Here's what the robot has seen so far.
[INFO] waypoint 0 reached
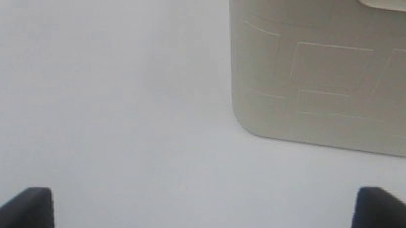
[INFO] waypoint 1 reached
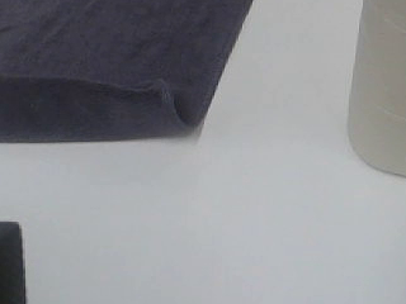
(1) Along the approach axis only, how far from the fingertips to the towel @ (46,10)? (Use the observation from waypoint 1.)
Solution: 412 millimetres more.
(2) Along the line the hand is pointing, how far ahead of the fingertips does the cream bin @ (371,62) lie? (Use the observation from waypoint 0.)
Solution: 200 millimetres or so.
